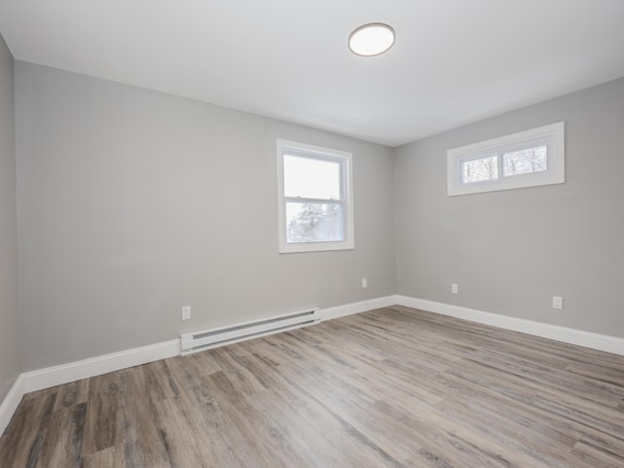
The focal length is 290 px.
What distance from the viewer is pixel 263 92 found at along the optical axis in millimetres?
2775

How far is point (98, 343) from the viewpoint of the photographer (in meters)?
2.38

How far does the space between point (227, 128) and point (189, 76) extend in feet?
2.18

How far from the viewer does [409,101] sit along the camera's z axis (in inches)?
118

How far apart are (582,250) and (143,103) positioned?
430 centimetres

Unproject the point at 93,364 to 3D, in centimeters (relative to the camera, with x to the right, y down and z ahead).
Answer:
(-173, 104, 234)

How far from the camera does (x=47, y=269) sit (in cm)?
221

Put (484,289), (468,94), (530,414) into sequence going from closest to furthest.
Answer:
(530,414) → (468,94) → (484,289)

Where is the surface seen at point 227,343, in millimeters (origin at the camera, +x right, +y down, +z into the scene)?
(-851, 1106, 2968)

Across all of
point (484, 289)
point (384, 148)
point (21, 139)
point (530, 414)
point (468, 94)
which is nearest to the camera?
point (530, 414)

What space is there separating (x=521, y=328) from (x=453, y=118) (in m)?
2.48

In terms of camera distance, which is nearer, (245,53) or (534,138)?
(245,53)

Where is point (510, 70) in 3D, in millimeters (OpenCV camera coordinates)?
(1653, -1360, 2446)

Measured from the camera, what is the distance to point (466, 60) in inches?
90.7

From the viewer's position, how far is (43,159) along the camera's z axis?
2.21 metres

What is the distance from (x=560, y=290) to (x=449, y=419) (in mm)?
2128

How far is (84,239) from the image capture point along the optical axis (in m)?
2.35

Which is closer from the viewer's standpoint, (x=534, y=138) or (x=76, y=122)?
(x=76, y=122)

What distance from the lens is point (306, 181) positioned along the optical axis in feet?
12.2

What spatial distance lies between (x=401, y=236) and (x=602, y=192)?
2.27 m

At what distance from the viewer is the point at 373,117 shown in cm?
342

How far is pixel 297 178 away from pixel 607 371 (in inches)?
131

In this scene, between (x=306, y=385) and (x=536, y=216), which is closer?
(x=306, y=385)
